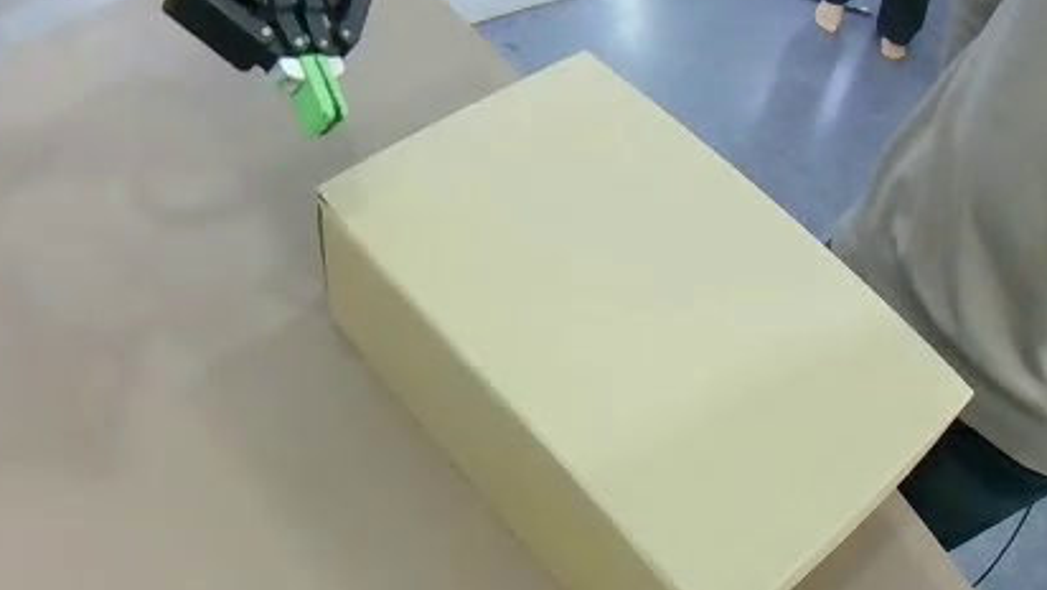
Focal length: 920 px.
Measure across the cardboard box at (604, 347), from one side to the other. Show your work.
Actual size: about 24.7 cm
Edge pixels: (463, 469), (772, 204)
Size in pixels = sqrt((772 - 463)^2 + (469 - 204)^2) = 407 px
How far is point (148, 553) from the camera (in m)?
0.537
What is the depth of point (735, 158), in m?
2.072
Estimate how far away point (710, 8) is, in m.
2.430
